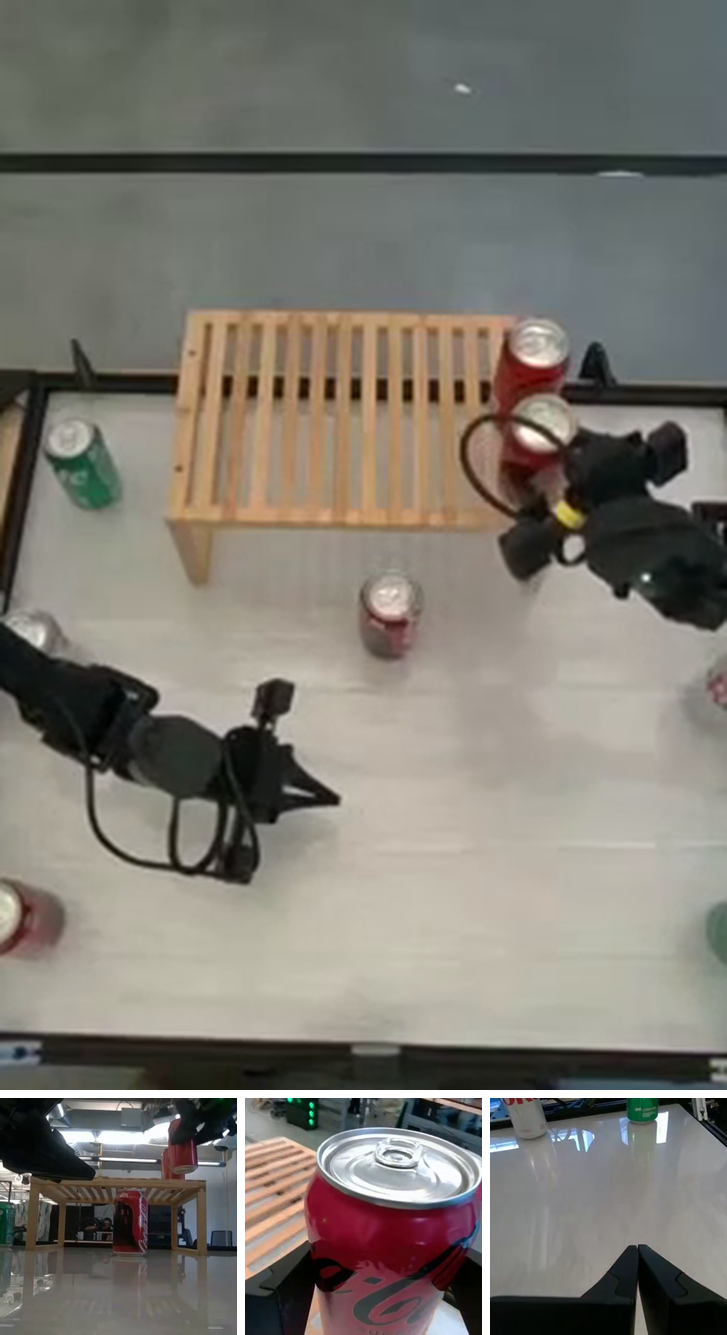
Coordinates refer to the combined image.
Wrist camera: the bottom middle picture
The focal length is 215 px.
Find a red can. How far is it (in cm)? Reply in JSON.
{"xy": [394, 1230], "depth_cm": 6.5}
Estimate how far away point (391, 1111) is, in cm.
390.8
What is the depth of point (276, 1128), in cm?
304.0
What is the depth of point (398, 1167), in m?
0.079
